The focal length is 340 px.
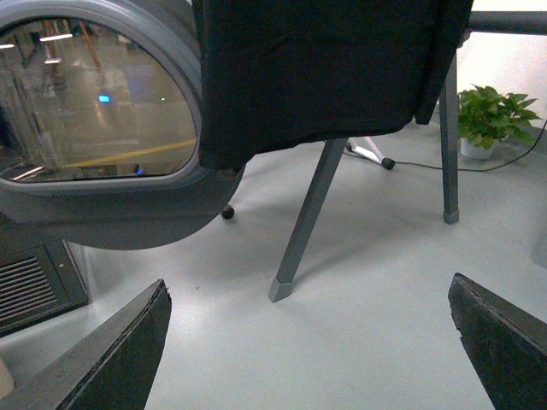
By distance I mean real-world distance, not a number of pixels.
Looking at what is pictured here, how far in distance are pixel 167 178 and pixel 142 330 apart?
0.433 metres

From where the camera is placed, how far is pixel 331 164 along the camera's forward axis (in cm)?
65.3

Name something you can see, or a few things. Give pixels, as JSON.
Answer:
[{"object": "green potted plant", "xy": [491, 115]}, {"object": "dark grey metal clothes hanger", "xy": [303, 222]}]

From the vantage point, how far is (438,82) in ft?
1.814

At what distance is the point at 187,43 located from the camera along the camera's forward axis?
1.339 feet

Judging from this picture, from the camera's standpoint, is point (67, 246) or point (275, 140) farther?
point (67, 246)

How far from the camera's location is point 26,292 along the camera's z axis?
2.530 feet

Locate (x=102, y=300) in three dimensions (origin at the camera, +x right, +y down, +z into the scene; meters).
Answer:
(-0.427, 0.227, 0.840)

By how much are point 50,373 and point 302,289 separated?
85.0 cm

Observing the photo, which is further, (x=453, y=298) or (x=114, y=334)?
(x=453, y=298)

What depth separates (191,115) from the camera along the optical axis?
17.85 inches

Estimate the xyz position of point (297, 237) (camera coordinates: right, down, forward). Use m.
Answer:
(0.051, 0.060, 0.731)

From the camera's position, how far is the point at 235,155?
0.447 metres

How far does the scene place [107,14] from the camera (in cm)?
37.8

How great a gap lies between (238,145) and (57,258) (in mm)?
596

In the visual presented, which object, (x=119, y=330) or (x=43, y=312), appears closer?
(x=119, y=330)

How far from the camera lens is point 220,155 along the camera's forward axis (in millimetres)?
438
